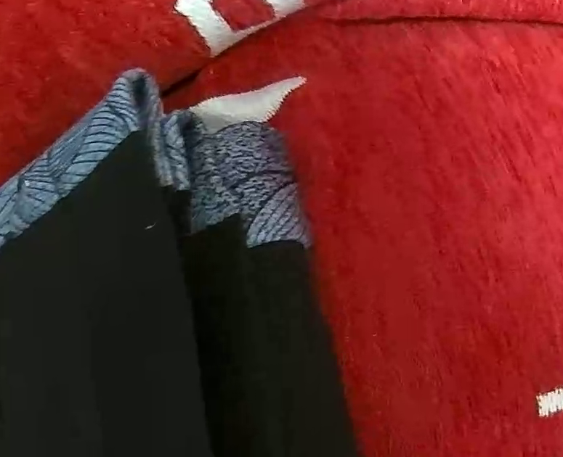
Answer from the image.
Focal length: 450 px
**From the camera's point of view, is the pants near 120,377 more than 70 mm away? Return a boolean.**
True

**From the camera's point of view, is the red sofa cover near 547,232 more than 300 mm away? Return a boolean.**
False

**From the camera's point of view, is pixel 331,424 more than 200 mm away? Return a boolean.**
False

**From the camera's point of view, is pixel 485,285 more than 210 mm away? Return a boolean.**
False

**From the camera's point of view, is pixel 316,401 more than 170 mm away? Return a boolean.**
False

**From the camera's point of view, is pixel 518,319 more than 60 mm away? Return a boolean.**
True

